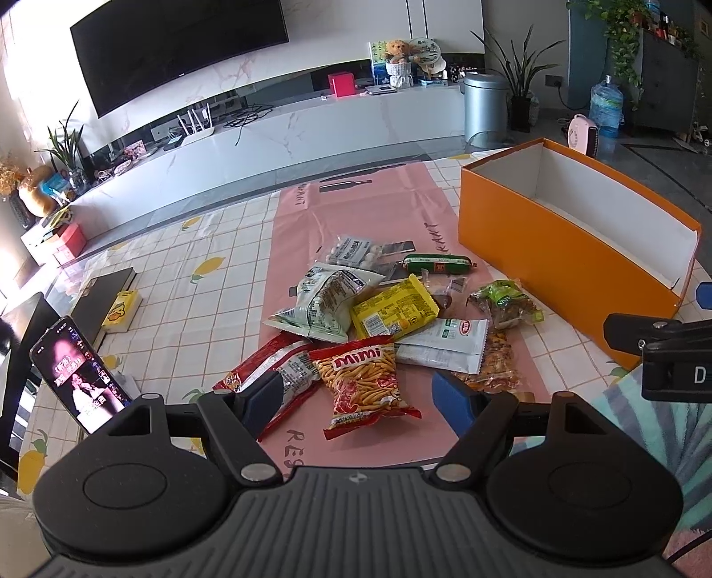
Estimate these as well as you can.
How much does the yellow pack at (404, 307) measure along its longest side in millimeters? close to 87 mm
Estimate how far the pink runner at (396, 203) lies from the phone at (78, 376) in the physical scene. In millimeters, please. Just about 510 mm.
